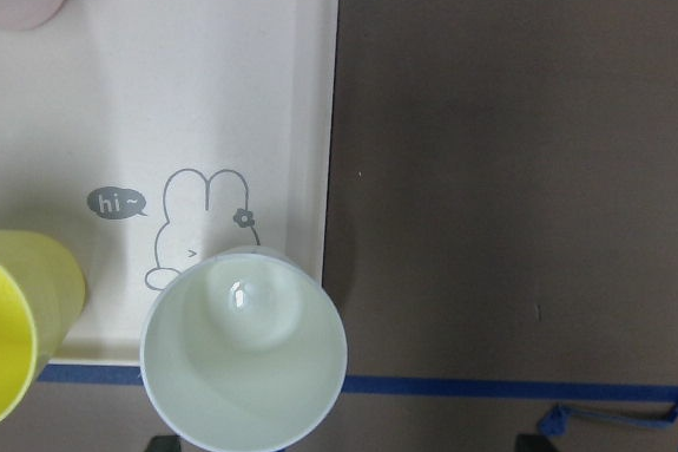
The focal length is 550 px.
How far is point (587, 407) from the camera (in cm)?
28.2
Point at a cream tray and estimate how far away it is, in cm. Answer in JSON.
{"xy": [225, 104], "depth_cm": 24.0}
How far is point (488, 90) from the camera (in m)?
0.25
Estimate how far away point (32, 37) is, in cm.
22.8
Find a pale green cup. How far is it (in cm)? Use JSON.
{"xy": [243, 359], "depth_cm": 24.1}
